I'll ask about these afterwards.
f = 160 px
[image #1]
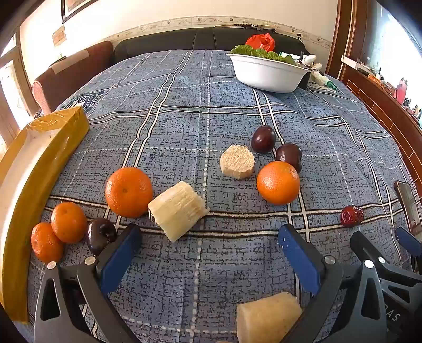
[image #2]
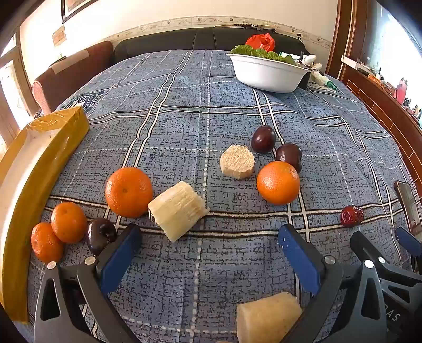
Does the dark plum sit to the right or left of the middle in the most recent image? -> left
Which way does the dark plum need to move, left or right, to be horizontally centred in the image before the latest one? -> right
